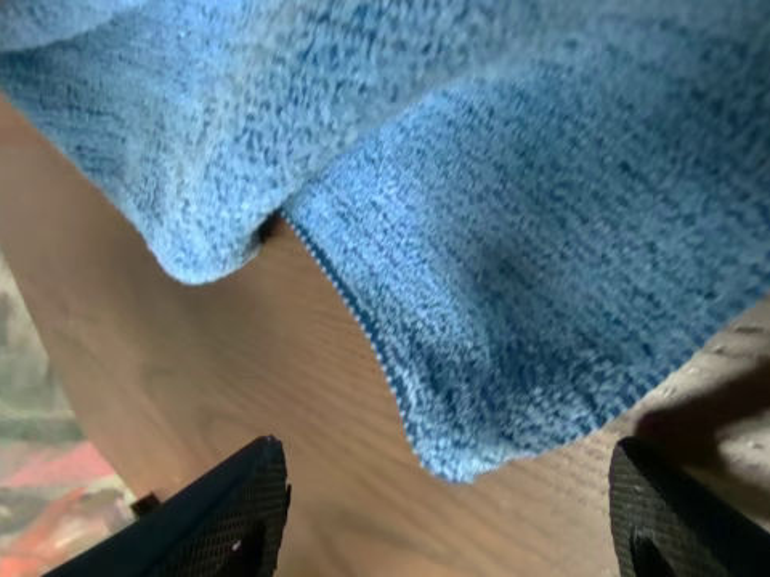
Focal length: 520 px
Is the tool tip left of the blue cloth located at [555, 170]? yes
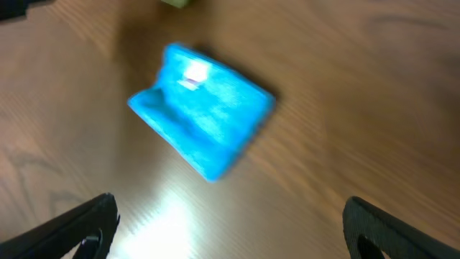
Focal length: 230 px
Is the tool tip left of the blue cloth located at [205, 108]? no
